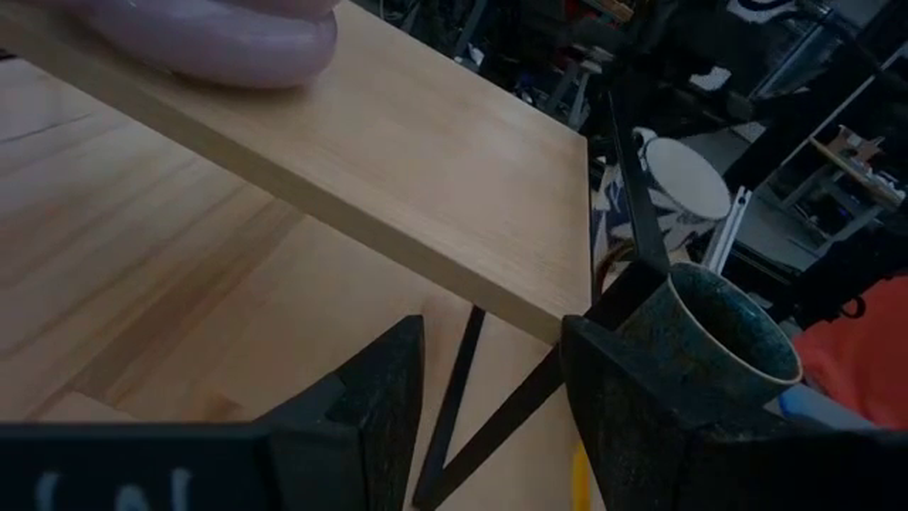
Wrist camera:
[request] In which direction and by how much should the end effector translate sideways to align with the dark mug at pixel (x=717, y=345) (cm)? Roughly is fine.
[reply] 14 cm right, approximately.
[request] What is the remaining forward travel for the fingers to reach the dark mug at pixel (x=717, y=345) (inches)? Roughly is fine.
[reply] I'd say 5 in.
